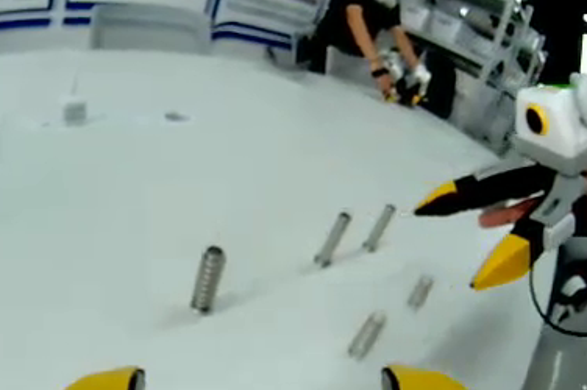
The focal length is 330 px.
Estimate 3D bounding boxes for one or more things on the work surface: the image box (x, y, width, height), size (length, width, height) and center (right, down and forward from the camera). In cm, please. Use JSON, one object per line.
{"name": "metal spring", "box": [190, 246, 36, 68], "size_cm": [1.5, 0.8, 5.6], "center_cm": [-5.7, 6.0, 20.9]}

